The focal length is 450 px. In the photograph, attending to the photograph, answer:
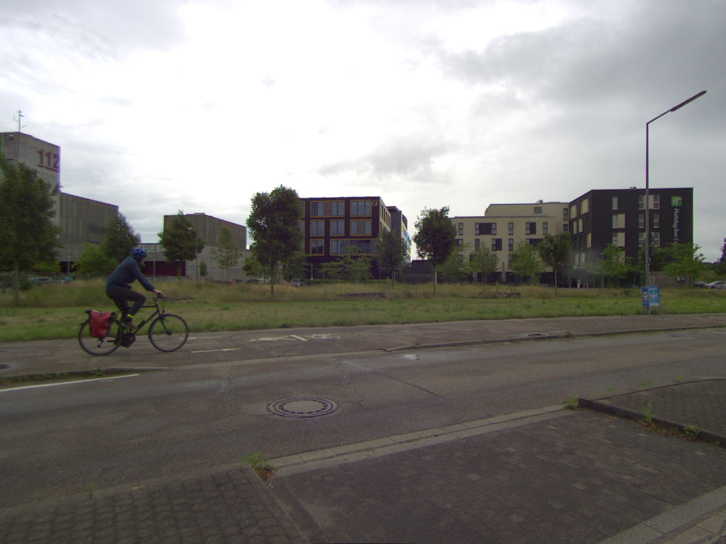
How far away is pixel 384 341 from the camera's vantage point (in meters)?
10.2

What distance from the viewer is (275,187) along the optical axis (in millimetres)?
27660

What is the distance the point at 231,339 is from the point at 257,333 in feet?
3.48

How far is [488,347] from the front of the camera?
32.5 feet

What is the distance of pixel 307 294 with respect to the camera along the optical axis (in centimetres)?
2938

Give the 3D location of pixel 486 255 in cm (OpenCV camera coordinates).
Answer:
(2046, -270, 7367)

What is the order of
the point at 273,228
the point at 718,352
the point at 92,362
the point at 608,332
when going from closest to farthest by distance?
the point at 92,362
the point at 718,352
the point at 608,332
the point at 273,228

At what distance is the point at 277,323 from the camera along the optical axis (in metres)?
12.8

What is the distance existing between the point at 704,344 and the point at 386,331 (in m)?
7.60

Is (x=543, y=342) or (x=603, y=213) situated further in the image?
(x=603, y=213)

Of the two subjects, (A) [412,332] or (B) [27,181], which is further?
(B) [27,181]

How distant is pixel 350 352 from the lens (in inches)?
359

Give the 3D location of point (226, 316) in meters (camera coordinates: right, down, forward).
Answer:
(-4.72, 1.48, 15.52)

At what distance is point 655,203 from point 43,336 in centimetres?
8609

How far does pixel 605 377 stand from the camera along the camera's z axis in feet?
22.6

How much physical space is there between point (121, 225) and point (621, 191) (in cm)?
7467

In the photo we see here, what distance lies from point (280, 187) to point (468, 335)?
1930 cm

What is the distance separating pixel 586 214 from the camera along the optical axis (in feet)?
255

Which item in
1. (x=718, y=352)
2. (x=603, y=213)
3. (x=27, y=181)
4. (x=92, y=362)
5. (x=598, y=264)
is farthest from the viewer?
(x=603, y=213)

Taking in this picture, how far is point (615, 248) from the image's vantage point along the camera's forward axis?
67.6 meters

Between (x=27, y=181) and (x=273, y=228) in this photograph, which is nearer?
(x=27, y=181)

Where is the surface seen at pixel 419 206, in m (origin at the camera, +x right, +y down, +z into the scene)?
(4.15, -4.54, 32.57)

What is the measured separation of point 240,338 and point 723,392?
8849 mm
